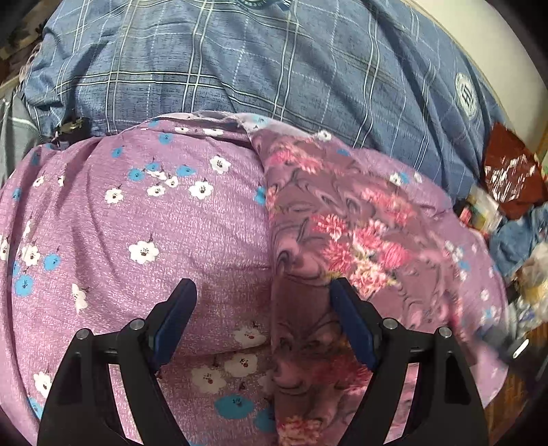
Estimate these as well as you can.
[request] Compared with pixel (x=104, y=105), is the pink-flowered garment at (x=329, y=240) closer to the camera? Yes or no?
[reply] yes
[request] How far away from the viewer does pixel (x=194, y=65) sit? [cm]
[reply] ~23.1 centimetres
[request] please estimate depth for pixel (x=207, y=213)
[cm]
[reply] ~18.9 centimetres
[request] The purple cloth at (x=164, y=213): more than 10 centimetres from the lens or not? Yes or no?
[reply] yes
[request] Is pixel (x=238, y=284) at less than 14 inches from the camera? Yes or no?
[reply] yes
